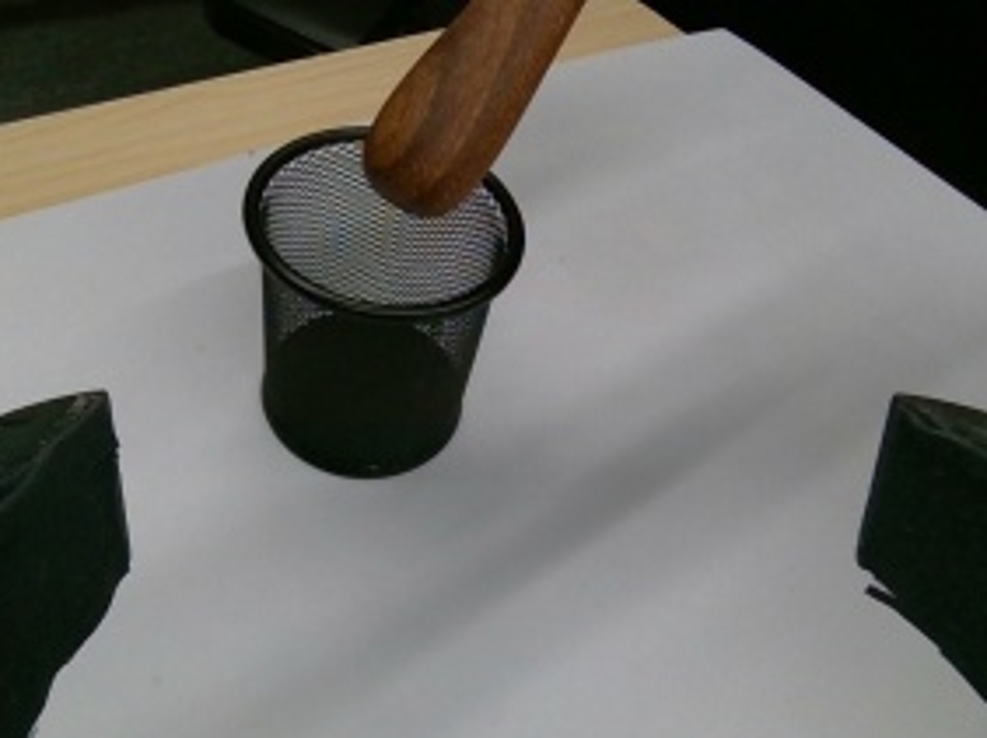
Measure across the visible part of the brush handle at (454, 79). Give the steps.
True span ≈ 2.7 cm
Opposite edges: (420, 57), (516, 121)
Span in the image = sqrt((516 - 420)^2 + (121 - 57)^2) = 115 px
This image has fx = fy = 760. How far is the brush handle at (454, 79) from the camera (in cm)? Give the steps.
Depth = focal length * true span / span in the image = 760 * 2.7 / 115 = 17.8 cm
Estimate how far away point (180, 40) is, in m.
1.551
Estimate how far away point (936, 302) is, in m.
0.422
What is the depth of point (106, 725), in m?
0.233
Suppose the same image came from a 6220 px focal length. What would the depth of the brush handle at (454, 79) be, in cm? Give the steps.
Depth = focal length * true span / span in the image = 6220 * 2.7 / 115 = 146.0 cm
